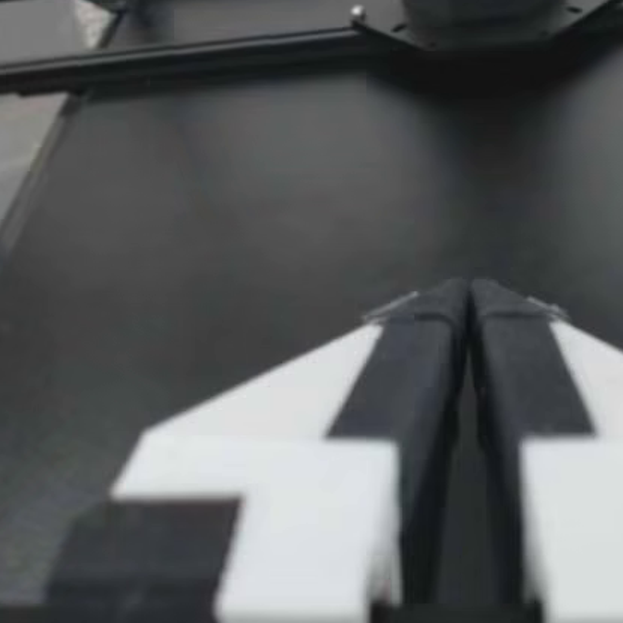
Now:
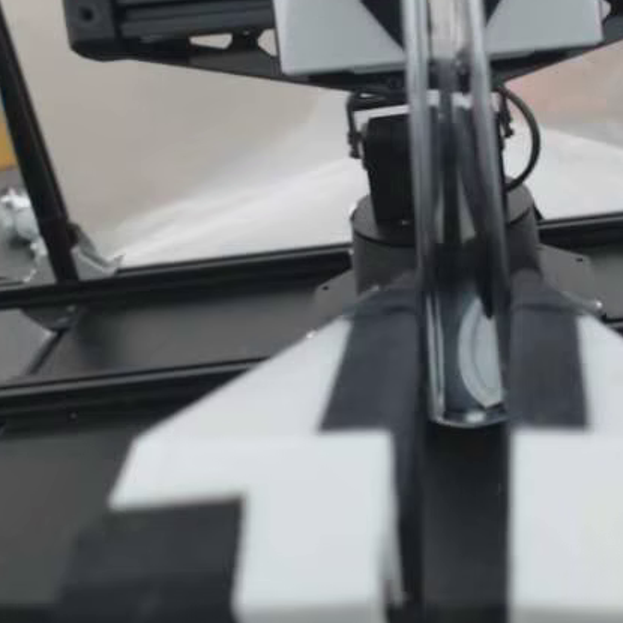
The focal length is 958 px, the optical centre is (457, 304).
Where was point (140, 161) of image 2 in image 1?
out of view
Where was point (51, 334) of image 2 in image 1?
[112, 15]
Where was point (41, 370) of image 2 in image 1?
[110, 44]
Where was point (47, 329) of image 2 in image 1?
[107, 11]
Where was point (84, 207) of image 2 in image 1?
out of view
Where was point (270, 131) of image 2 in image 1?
out of view
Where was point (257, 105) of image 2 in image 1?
out of view
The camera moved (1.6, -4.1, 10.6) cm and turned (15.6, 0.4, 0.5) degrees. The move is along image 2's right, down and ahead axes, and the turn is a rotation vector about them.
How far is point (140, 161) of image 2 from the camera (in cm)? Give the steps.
In image 1: out of view, so can't triangulate
Estimated depth ≈ 81.1 cm
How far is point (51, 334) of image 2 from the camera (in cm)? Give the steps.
In image 1: (112, 15)
Lens distortion: small
With the camera's turn undone = (112, 15) rotated by (-15.6, -0.4, -0.5) degrees = (118, 287)
Parallax in x = 118 - 51 = 67 px
Pixels from centre = 118 - 457 = -339 px
Depth = (focal length · move right - pixels from centre · move ahead) / parallax = (958 · 1.6 - (-339) · 10.6) / 67 = (1532.8 - (-3593.4)) / 67 = 5126.2 / 67 = 76.5 cm
